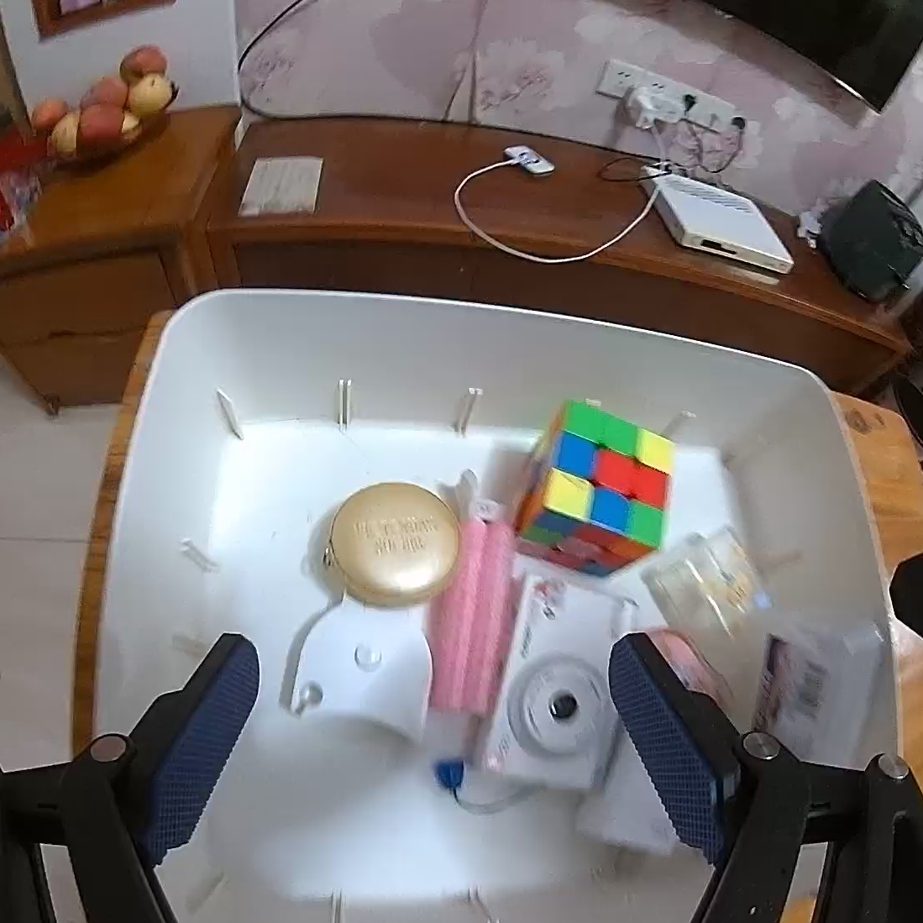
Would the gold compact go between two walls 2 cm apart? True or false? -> False.
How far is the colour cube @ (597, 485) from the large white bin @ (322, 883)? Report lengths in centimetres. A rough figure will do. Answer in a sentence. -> I'd say 20 cm.
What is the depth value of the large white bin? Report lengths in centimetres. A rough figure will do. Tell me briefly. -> Around 17 cm.
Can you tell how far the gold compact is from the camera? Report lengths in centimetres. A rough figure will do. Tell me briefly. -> Maybe 20 cm.
